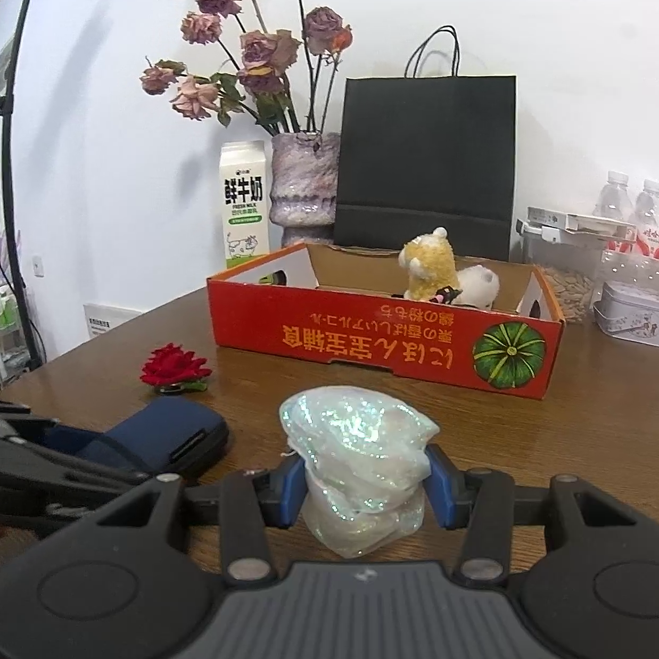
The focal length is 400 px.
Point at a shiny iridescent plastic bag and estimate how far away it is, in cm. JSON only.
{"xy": [361, 441], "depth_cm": 12.0}
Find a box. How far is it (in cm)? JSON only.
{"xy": [322, 304], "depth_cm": 33.0}
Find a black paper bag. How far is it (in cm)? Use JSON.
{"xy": [426, 155], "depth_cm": 47.7}
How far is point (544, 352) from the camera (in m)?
0.290
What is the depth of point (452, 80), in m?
0.420
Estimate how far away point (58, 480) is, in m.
0.104
